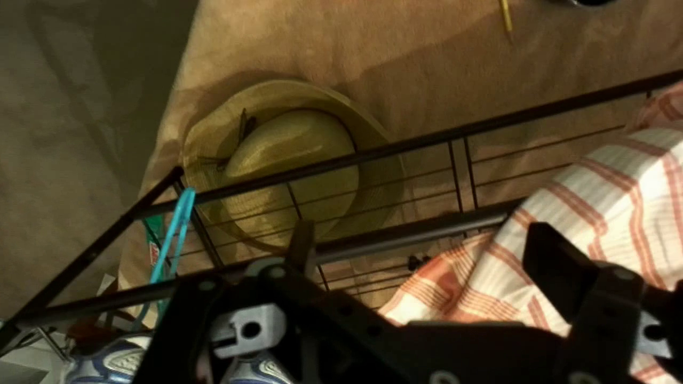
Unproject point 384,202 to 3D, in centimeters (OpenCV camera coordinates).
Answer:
(5.3, 1.3, 51.4)

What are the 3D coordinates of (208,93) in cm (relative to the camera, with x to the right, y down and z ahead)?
(-18.8, -13.9, 54.3)

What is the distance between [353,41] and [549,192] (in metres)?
0.339

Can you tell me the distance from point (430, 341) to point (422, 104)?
1.609 ft

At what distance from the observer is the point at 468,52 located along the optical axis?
51.0 cm

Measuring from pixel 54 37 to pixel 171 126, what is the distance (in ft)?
3.111

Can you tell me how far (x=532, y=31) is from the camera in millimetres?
502

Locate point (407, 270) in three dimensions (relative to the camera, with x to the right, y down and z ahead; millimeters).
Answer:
(106, 129, 655)

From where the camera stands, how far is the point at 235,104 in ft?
1.649

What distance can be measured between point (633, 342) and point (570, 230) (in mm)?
185

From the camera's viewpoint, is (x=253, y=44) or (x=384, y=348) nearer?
(x=384, y=348)

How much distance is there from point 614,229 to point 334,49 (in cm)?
38.1

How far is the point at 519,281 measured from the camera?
27.1 cm

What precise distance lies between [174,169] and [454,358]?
57.1cm

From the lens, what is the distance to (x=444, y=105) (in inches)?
21.29

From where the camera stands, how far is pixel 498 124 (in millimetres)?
392

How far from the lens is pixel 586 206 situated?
245 millimetres

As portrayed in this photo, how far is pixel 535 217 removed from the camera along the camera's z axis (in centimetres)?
25.4

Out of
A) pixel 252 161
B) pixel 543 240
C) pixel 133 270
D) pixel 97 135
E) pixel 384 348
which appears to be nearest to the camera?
pixel 384 348

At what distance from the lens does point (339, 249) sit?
0.282m

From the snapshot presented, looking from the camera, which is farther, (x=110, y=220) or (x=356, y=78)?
(x=110, y=220)

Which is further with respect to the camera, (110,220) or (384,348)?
(110,220)

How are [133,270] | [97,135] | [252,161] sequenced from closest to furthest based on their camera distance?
[252,161] < [133,270] < [97,135]
